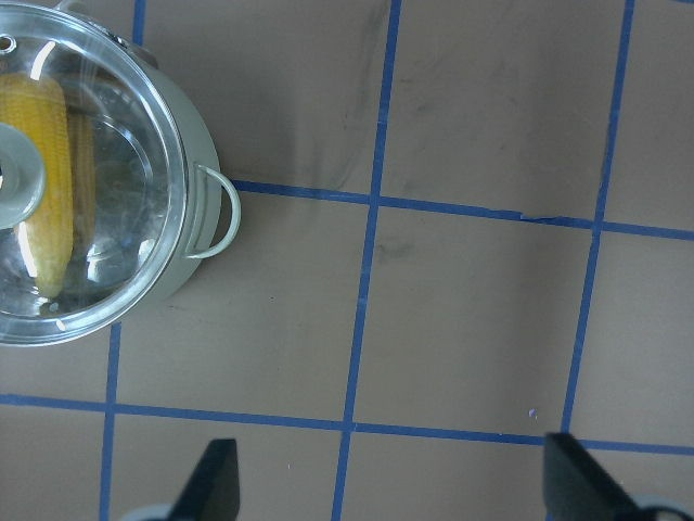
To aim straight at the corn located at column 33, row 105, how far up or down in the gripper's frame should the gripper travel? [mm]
up by 157 millimeters
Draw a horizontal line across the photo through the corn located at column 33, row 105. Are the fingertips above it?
no
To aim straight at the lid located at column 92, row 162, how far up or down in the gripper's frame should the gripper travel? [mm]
up by 117 millimeters
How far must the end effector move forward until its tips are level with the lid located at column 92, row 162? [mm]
~276 millimeters
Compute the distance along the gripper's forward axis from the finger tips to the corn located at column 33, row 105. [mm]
~243 millimeters
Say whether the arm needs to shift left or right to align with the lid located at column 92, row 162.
left
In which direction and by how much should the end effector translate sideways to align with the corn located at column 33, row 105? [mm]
left by 258 millimeters
